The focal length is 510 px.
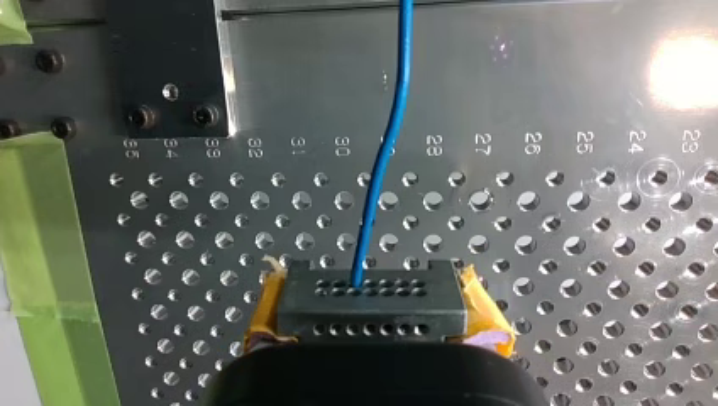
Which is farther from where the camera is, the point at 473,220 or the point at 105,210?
the point at 105,210

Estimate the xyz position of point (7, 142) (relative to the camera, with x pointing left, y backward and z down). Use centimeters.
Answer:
(16.9, -24.4, -3.6)

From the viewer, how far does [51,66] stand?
0.229m

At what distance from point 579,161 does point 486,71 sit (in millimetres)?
53

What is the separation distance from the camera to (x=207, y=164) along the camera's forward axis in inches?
9.25

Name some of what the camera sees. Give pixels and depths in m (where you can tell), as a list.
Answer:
- blue cable (385, 153)
- perforated worktop (551, 254): 0.225 m

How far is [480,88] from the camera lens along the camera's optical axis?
207mm

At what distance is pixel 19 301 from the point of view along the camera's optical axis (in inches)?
10.83

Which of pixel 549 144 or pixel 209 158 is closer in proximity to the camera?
pixel 549 144

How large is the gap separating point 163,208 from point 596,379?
221mm

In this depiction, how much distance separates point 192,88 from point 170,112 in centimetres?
1.5

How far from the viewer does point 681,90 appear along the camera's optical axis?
19.7 cm

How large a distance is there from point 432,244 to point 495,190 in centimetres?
3.7

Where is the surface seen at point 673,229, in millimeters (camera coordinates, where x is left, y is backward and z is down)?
(-130, -214, 5)

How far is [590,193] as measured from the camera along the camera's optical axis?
21.4 centimetres

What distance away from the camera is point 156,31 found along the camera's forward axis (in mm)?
216

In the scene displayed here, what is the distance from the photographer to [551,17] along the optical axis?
196mm
